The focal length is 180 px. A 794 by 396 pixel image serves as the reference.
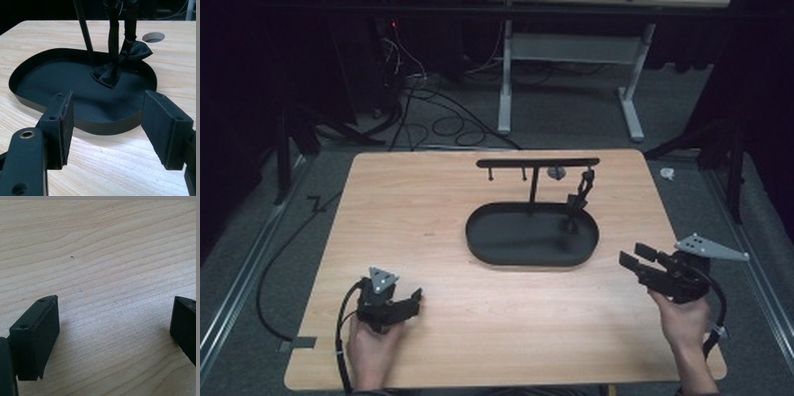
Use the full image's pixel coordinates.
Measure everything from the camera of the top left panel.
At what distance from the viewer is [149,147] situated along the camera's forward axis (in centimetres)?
22.5

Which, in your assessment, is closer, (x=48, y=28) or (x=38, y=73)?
(x=38, y=73)

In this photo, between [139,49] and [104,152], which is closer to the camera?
[104,152]

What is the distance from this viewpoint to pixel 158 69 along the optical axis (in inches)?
12.81

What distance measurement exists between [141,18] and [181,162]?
6.461 ft

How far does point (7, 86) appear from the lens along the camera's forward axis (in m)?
0.391

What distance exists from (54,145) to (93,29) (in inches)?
18.96

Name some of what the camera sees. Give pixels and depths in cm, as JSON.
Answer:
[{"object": "bow", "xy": [113, 74], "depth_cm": 24.8}, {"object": "black oval tray", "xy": [43, 82], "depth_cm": 37.0}]

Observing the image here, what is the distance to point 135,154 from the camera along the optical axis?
0.222 meters

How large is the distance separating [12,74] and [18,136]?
13.44 inches

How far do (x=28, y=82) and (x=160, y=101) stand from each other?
13.80 inches

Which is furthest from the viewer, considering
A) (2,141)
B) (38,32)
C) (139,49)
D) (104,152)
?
(38,32)

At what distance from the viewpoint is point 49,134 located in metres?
0.073

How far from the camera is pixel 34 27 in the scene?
2.047ft

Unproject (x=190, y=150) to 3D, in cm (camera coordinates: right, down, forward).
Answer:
(3.6, 2.1, 7.0)

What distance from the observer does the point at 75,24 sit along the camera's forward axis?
562mm

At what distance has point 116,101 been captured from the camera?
0.287 m

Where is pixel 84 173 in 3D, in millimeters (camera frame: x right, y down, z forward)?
(-17, 93, 217)
